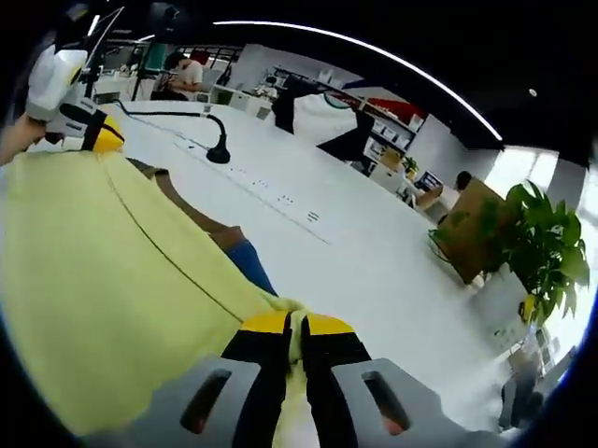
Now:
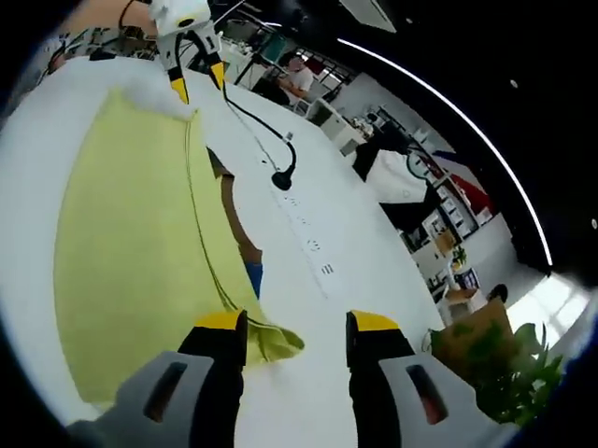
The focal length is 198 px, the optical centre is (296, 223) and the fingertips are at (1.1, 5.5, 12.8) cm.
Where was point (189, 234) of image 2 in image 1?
[146, 252]
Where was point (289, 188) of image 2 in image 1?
[229, 159]
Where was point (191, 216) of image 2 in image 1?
[140, 235]
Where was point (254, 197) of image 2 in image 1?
[198, 180]
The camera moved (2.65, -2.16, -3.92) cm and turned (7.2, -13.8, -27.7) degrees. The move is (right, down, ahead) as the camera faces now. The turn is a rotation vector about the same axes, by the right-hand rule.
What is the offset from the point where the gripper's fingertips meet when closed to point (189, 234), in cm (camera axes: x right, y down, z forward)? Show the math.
In image 1: (146, 252)
Lens distortion: too large to triangulate
Estimated depth: about 16.9 cm
Right of the camera: about -10.2 cm
Down from the camera: about 1.1 cm
From the fingertips = (right, down, depth) - fingertips = (-10.2, 1.1, 16.9) - (1.1, 5.5, 12.8) = (-11.3, -4.4, 4.1) cm
Between the fingers? no
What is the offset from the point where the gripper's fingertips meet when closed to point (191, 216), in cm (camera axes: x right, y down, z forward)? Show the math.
In image 1: (140, 235)
Lens distortion: too large to triangulate
Estimated depth: about 18.2 cm
Right of the camera: about -10.8 cm
Down from the camera: about -0.8 cm
From the fingertips = (right, down, depth) - fingertips = (-10.8, -0.8, 18.2) - (1.1, 5.5, 12.8) = (-11.9, -6.3, 5.4) cm
Between the fingers? no
